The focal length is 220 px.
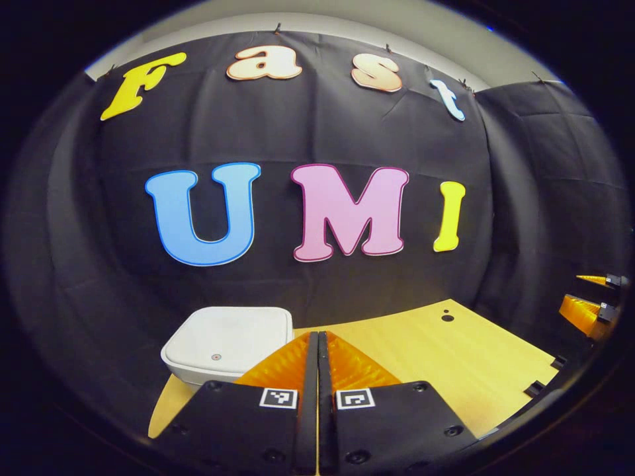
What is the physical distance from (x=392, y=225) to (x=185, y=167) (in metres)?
0.652

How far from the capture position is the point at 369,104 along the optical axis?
550 millimetres

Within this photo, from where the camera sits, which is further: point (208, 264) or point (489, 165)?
point (489, 165)

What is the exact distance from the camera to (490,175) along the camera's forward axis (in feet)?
2.151

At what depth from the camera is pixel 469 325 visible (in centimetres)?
60.0

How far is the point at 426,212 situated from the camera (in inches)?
25.73

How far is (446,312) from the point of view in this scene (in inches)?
28.87

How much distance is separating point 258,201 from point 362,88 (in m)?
0.552

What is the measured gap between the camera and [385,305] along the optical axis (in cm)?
75.2

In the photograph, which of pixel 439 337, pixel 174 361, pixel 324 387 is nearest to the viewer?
pixel 324 387

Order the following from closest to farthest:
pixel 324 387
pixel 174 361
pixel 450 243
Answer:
pixel 324 387 < pixel 174 361 < pixel 450 243

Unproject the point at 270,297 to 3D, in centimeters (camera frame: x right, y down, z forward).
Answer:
(-15.4, 21.8, 65.2)

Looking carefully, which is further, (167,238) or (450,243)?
(450,243)

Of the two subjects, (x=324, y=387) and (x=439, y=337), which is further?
(x=439, y=337)

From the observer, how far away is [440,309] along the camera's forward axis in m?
0.762

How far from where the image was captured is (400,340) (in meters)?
0.616

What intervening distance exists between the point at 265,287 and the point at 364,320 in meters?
0.420

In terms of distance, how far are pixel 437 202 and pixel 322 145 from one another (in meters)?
0.447

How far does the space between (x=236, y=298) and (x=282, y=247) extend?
9.85 inches

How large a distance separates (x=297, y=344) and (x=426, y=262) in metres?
0.725

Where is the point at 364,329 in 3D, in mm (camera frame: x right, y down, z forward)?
(175, 388, 712)

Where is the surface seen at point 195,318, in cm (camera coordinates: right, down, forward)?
(-24.5, 18.1, 34.5)

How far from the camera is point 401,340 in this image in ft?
2.021
